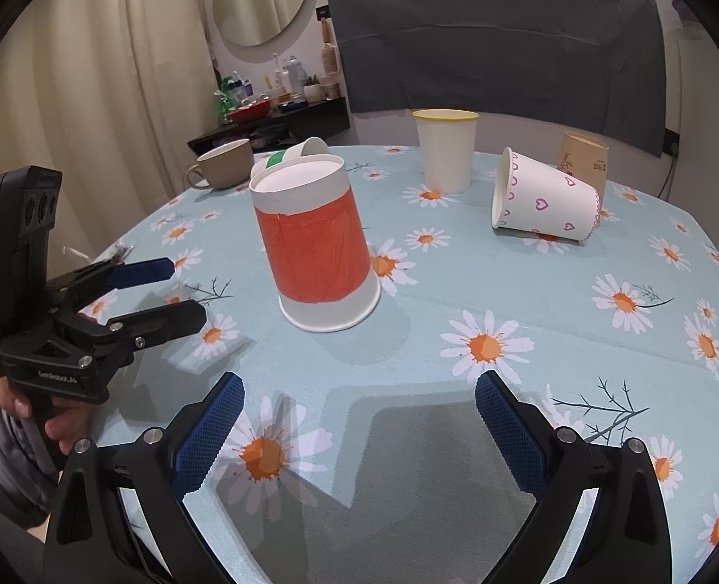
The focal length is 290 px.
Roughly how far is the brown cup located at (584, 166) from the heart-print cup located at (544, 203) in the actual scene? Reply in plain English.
The distance is about 3.3 inches.
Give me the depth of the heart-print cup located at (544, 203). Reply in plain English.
I'd say 7.4 inches.
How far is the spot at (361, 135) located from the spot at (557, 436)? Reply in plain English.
The distance is about 45.3 inches.
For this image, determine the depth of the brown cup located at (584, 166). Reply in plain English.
About 7.6 inches.
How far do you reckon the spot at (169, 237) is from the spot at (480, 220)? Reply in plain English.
I get 15.3 inches.
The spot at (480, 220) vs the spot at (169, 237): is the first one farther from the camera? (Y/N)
N.
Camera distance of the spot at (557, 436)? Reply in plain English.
2.5 inches.
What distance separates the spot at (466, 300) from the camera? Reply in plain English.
Looks like 7.1 inches.
